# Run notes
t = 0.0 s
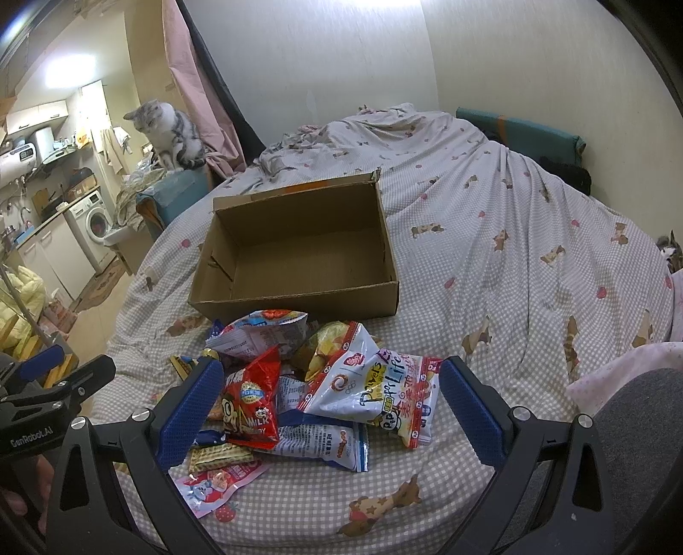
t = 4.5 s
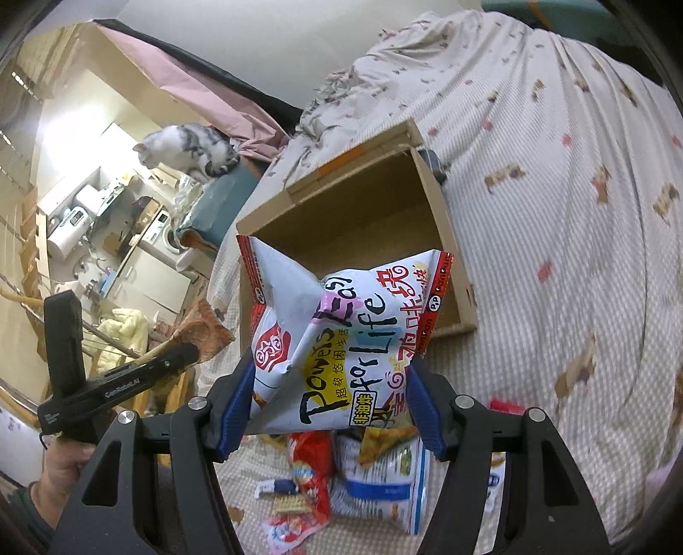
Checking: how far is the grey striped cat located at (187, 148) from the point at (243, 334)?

about 0.659 metres

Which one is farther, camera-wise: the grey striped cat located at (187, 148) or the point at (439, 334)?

the grey striped cat located at (187, 148)

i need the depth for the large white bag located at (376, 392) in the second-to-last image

about 0.219 metres

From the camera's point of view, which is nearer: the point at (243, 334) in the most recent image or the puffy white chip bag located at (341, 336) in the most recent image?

the puffy white chip bag located at (341, 336) in the most recent image

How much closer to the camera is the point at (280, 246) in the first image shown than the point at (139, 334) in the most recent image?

1.284 metres

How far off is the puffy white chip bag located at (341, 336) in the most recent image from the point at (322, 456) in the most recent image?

about 0.174 metres

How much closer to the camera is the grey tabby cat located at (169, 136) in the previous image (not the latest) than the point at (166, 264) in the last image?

1.827 metres

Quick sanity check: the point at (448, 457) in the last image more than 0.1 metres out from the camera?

no

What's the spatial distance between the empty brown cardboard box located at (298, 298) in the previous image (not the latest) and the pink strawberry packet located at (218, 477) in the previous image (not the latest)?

about 0.226 metres

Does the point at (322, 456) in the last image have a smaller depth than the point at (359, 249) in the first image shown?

yes

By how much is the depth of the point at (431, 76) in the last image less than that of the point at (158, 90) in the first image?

0.440 metres

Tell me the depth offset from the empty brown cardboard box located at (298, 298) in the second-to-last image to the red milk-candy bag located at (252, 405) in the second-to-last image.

about -0.091 metres

